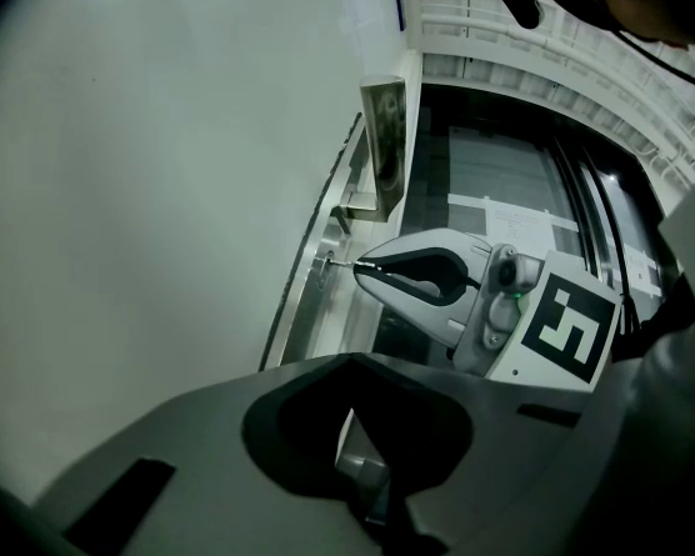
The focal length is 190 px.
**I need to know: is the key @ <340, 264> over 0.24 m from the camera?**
No

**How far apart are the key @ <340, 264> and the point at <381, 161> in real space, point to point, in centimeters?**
Approximately 10.3 cm.

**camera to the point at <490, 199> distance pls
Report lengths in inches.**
Roughly 25.5 in.

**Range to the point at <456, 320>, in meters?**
Roughly 0.132 m from the viewpoint.

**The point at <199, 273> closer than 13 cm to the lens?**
Yes

